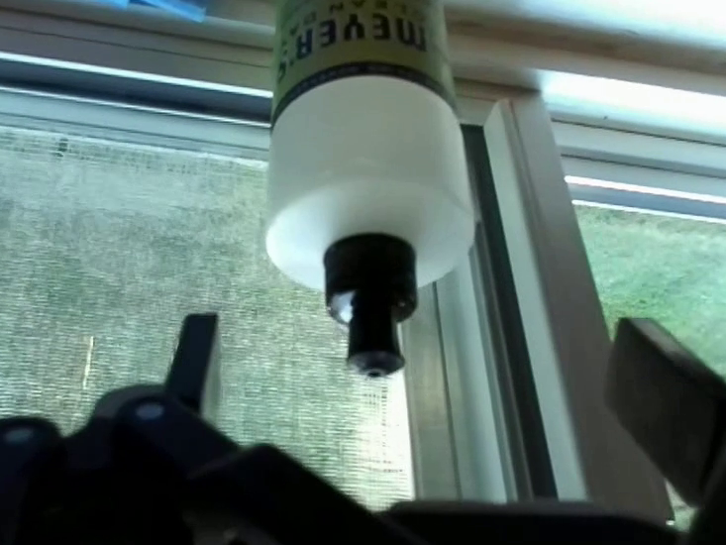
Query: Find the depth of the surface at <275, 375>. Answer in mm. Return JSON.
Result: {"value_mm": 326}
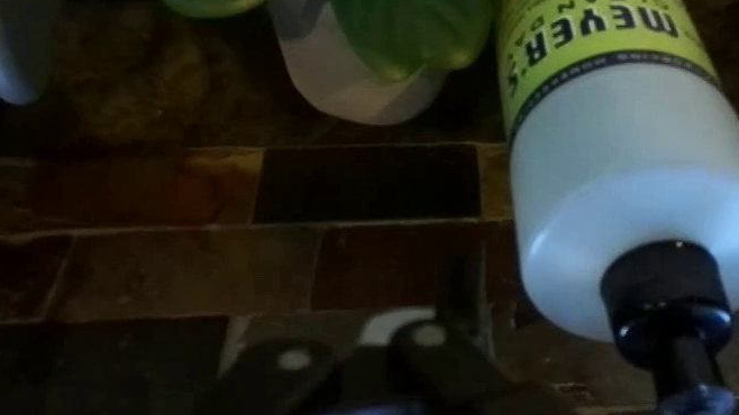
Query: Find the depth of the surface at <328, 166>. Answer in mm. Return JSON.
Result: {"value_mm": 376}
